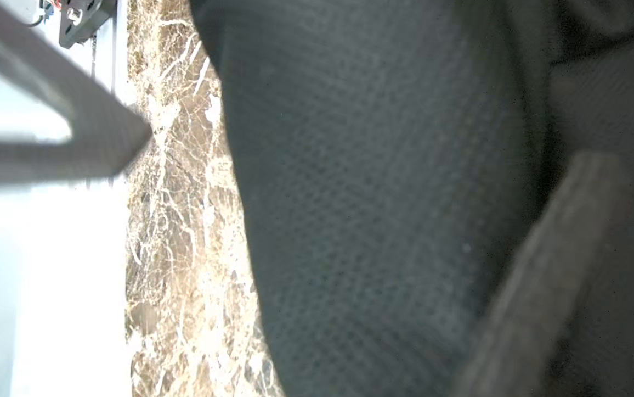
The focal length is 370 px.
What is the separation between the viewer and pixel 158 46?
0.276 meters

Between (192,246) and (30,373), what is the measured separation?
0.602 feet

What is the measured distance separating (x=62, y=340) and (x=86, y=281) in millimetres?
40

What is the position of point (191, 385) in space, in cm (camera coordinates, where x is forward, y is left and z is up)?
(19.9, 5.7, -8.3)

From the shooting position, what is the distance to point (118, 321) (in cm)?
25.0

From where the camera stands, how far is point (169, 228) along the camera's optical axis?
232 mm

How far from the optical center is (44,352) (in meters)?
0.303

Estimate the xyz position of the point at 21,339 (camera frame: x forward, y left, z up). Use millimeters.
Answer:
(330, 211, -95)

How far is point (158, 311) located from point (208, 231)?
0.053 metres

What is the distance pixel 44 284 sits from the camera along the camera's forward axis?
0.322m

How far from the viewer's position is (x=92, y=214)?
0.964ft

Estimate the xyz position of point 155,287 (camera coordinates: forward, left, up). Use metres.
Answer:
(0.231, 0.085, -0.045)

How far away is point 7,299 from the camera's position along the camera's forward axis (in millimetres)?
359

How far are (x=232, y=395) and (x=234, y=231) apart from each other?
68 mm

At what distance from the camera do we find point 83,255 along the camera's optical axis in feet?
0.958

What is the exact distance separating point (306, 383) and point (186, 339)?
161mm

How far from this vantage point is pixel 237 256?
0.627 ft
